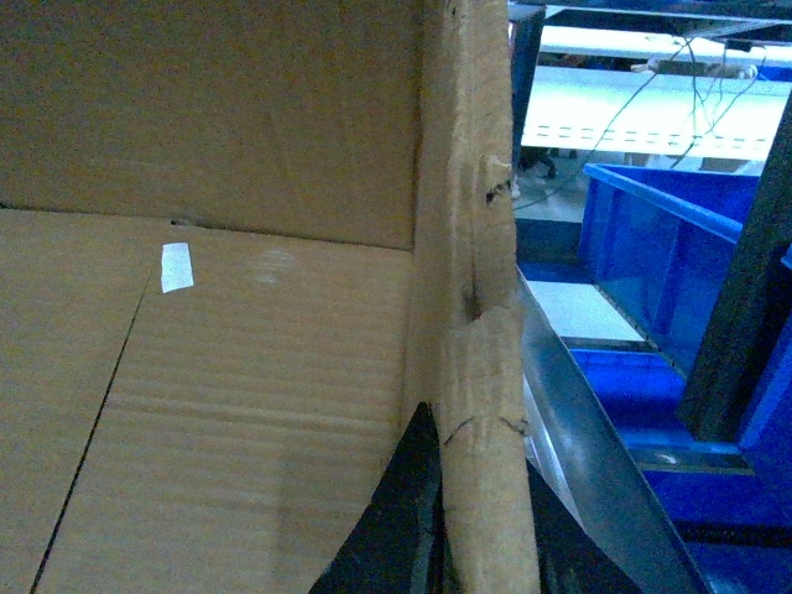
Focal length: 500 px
Operator: How wide does the small white sticker measure? Report lengths in cm.
Robot: 1.6
Operator: Camera distance of the small white sticker? Report lengths in cm.
Robot: 27.9
